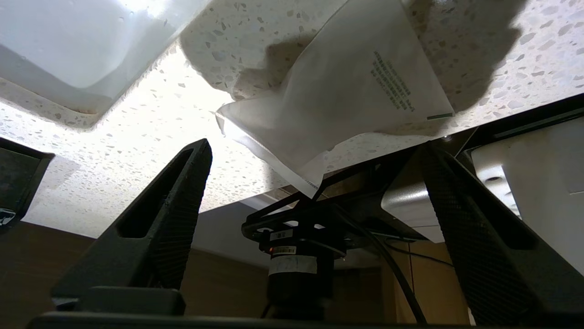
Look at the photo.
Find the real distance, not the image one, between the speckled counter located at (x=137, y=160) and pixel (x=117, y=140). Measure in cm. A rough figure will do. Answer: 3
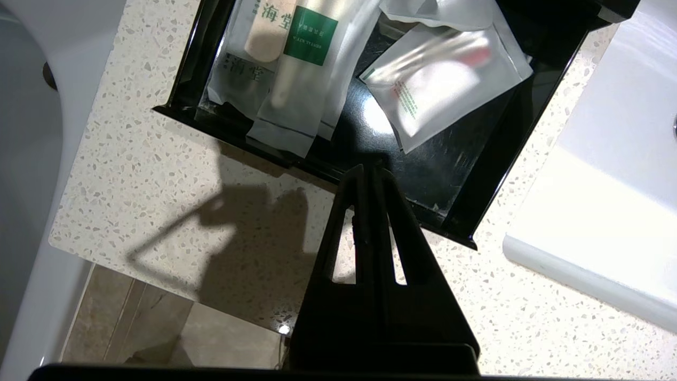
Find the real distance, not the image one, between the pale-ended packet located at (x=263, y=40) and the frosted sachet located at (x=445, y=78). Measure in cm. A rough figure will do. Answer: 12
